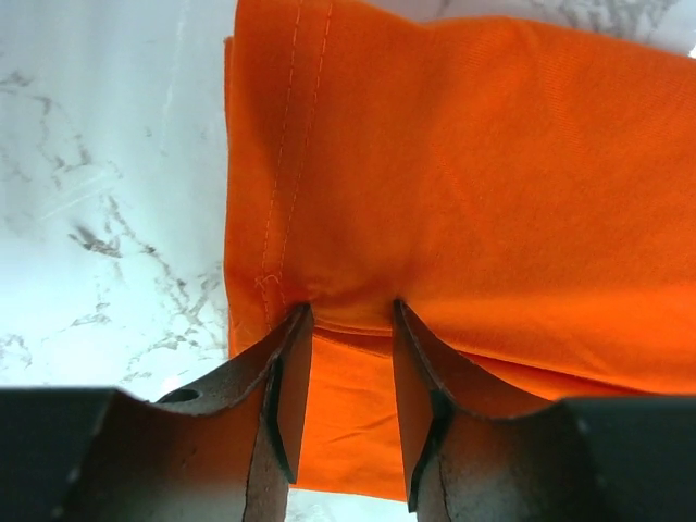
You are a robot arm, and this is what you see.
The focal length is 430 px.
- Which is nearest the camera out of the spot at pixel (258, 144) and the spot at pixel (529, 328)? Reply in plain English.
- Of the spot at pixel (258, 144) and the spot at pixel (529, 328), the camera is closer to the spot at pixel (258, 144).
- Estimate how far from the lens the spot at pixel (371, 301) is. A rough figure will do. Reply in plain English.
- The spot at pixel (371, 301) lies at roughly 149 millimeters from the camera.
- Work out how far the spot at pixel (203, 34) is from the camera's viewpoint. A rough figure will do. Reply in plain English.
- From the viewpoint of this photo, the spot at pixel (203, 34) is 104 millimeters away.
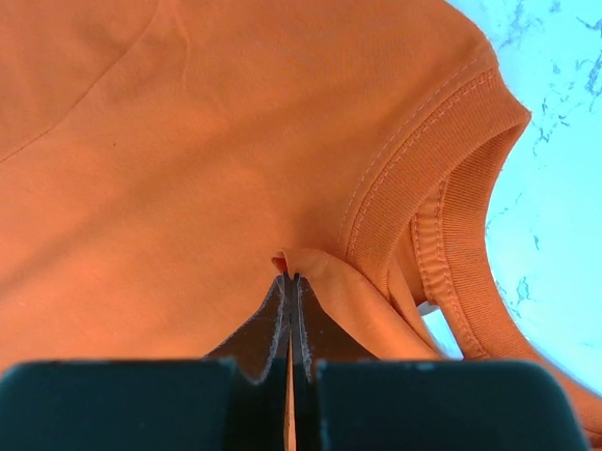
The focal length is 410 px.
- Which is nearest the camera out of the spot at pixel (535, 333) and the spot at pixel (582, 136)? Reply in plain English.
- Of the spot at pixel (535, 333) and the spot at pixel (582, 136), the camera is closer to the spot at pixel (582, 136).
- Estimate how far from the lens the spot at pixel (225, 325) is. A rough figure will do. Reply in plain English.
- The spot at pixel (225, 325) lies at roughly 189 millimeters from the camera.
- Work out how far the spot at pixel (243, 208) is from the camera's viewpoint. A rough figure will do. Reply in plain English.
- From the viewpoint of this photo, the spot at pixel (243, 208) is 169 millimeters away.
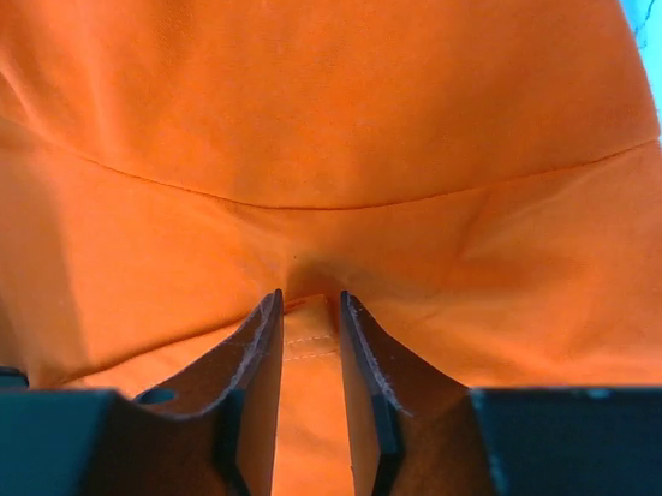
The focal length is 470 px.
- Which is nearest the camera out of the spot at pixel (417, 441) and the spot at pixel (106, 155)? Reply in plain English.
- Of the spot at pixel (417, 441) and the spot at pixel (106, 155), the camera is closer to the spot at pixel (417, 441).
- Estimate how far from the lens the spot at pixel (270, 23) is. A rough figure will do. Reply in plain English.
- The spot at pixel (270, 23) lies at roughly 120 millimeters from the camera.
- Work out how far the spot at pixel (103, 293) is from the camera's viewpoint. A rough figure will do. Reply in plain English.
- From the viewpoint of this photo, the spot at pixel (103, 293) is 174 millimeters away.
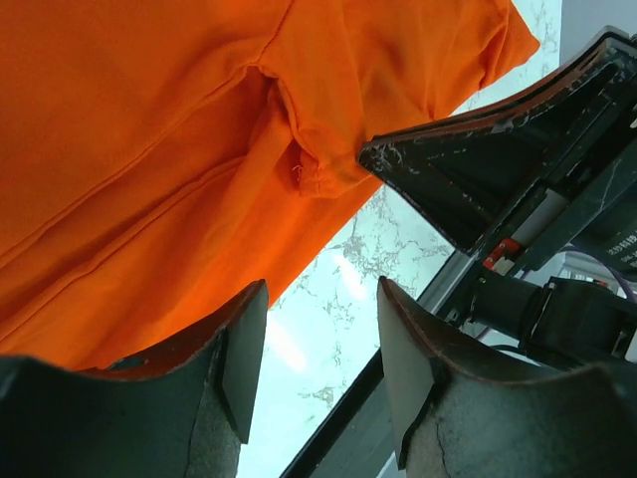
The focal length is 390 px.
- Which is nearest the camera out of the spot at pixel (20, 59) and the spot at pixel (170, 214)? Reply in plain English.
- Of the spot at pixel (20, 59) and the spot at pixel (170, 214), the camera is closer to the spot at pixel (20, 59).
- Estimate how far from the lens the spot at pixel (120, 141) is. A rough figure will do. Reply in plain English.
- The spot at pixel (120, 141) lies at roughly 147 millimeters from the camera.
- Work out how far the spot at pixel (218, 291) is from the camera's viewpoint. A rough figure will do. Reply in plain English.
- From the viewpoint of this photo, the spot at pixel (218, 291) is 202 millimeters away.
